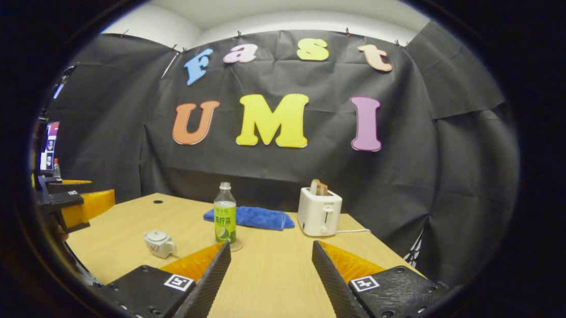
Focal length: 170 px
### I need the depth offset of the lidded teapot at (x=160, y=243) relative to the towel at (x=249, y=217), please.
Around -14.0 inches.

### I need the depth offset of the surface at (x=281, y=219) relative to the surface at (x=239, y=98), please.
Around -9.3 inches.

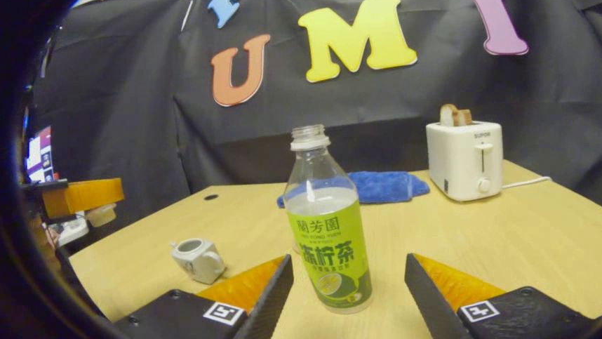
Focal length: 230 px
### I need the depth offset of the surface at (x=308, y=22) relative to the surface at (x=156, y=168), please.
Around -15.1 inches.

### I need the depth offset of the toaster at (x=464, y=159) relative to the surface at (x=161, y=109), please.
Around -27.5 inches.

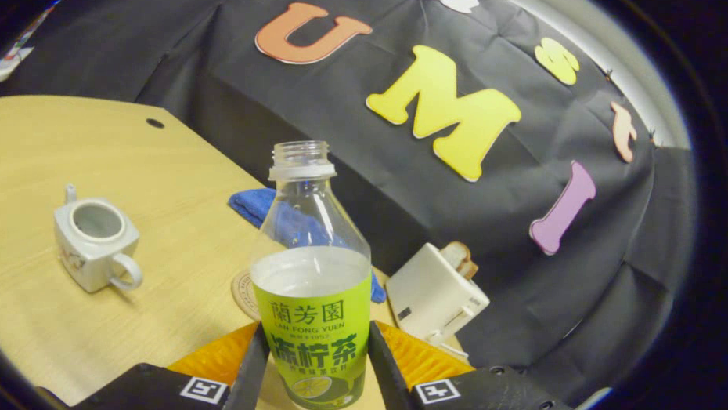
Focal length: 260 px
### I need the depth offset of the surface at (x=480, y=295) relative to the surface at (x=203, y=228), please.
Around 3.4 inches.

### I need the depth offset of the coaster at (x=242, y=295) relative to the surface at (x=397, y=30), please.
Around -14.7 inches.

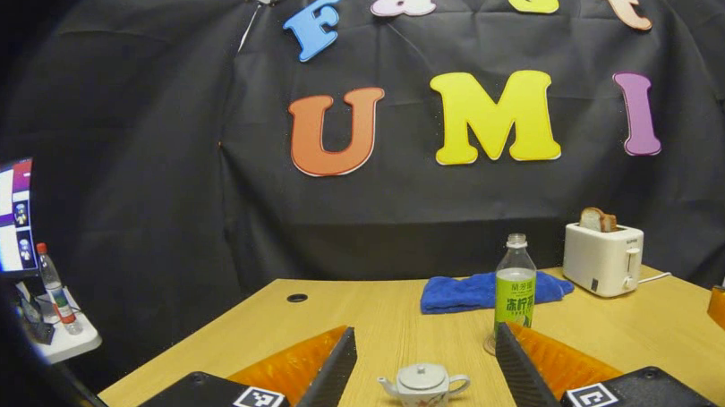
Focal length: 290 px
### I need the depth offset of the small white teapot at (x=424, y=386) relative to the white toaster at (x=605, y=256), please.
Around -6.8 inches.

